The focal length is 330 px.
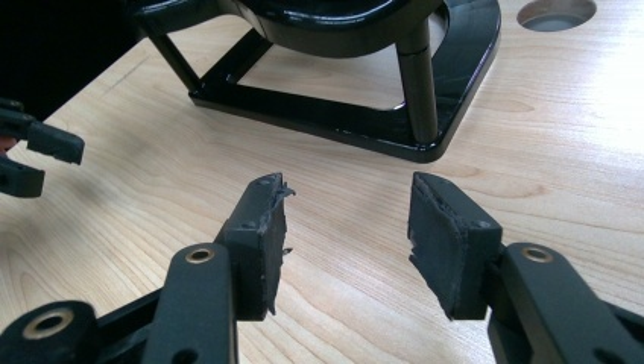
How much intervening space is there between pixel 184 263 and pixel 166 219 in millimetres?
214

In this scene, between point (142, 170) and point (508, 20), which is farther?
point (142, 170)

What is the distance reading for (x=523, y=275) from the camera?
2.46 inches

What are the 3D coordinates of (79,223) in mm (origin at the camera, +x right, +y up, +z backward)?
(-217, -37, -295)

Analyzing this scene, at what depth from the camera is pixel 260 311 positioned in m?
0.078

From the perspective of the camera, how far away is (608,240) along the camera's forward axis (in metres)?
0.150

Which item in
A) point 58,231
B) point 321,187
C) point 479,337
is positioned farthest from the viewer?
point 58,231

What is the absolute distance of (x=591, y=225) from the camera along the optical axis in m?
0.156

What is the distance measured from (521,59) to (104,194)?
0.369 meters

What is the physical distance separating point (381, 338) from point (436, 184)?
99mm

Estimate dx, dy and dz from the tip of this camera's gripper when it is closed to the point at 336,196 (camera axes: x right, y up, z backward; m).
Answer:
(0.001, -0.001, -0.105)

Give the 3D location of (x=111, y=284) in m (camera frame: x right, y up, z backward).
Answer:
(-0.152, -0.074, -0.238)

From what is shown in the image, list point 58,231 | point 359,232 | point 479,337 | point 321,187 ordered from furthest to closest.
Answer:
point 58,231, point 321,187, point 359,232, point 479,337

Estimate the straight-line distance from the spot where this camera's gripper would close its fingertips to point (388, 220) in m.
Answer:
0.088

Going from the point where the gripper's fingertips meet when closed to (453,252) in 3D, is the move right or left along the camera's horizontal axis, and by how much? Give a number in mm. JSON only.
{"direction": "right", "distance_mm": 22}

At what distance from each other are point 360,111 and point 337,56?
0.297 feet

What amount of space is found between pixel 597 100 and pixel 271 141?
22.0cm

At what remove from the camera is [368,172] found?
220 millimetres

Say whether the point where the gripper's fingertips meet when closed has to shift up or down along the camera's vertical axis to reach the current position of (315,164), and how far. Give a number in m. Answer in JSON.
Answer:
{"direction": "up", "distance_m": 0.021}

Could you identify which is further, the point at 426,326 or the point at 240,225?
the point at 426,326

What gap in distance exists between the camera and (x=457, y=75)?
0.228 metres

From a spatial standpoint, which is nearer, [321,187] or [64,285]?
[321,187]

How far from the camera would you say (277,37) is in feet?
0.537

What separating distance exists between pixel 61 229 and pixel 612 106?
0.428 meters

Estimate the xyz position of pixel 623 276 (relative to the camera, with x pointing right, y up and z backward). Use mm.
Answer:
(130, -40, -141)

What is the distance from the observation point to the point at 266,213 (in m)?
0.080

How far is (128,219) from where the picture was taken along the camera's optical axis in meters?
0.275
